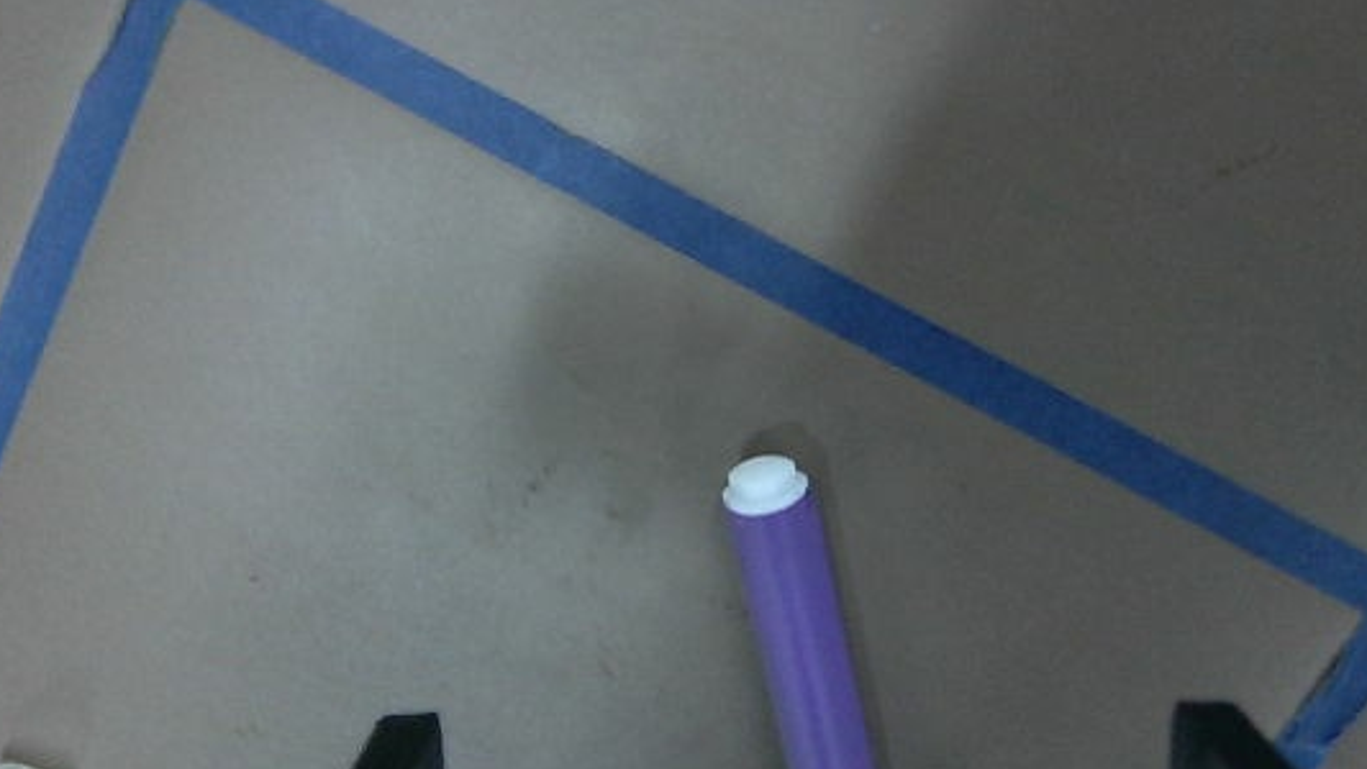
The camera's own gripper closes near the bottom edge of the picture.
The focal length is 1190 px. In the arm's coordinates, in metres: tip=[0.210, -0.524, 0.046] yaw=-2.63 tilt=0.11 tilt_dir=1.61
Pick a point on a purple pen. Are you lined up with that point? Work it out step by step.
Purple pen: pixel (770, 506)
Going straight down, the gripper lands at: (794, 585)
Gap right in the picture ≈ -0.003 m
Gap up in the picture ≈ 0.014 m
Picture right, in the arm's axes = (cos(yaw), sin(yaw)) = (cos(-2.63), sin(-2.63)) = (-0.872, -0.490)
Picture up, in the arm's axes = (-sin(yaw), cos(yaw)) = (0.490, -0.872)
Move = gap right × picture right + gap up × picture up = -0.003 × (-0.872, -0.490) + 0.014 × (0.490, -0.872) = (0.009, -0.011) m
Target = tip + move = (0.210, -0.524) + (0.009, -0.011) = (0.219, -0.535) m
Distance to move = √(0.009² + (-0.011)²) = 0.014 m
Lined up (within 0.02 m)? 0.014 < 0.02, so yes
